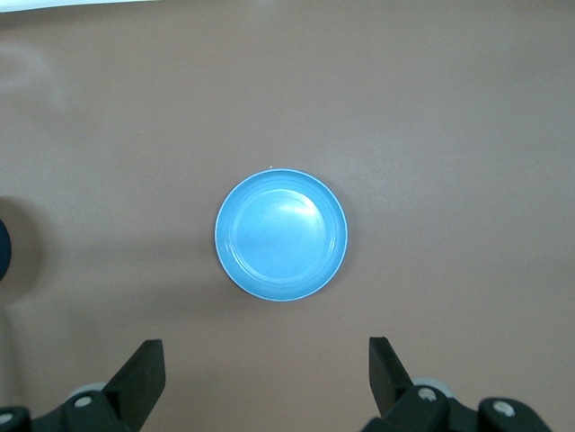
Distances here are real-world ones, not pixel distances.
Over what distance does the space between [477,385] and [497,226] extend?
0.829ft

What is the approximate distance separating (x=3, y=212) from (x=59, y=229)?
95mm

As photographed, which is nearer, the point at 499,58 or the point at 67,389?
the point at 499,58

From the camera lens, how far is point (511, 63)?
52.3cm

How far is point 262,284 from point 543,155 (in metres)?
0.473

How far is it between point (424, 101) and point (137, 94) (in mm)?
443

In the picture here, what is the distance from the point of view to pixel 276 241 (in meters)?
0.538

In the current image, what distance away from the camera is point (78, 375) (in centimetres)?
55.8

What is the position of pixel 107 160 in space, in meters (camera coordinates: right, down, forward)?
(-0.287, -0.089, 0.544)

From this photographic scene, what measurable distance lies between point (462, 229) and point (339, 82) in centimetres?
29.5

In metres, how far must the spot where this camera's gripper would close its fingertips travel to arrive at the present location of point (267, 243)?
0.375

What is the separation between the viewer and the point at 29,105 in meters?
0.543

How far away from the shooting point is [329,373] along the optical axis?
549 mm

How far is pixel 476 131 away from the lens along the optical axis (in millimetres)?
529

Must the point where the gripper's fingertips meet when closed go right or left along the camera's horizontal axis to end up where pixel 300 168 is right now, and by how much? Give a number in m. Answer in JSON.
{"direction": "right", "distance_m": 0.027}

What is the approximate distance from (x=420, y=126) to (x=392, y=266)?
0.220 meters

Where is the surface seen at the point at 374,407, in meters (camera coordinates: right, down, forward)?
(0.133, 0.299, 0.544)

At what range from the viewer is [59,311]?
1.825 ft

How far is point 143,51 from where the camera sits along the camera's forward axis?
0.535 m

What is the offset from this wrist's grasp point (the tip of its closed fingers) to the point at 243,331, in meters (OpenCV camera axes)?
(-0.063, 0.121, 0.386)

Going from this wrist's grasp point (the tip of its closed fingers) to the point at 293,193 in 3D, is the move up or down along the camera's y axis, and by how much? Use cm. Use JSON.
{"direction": "up", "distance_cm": 9.7}

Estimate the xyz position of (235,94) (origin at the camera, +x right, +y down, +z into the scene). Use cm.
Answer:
(-8.3, -18.9, 53.5)

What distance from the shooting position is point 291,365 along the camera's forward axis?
1.803ft
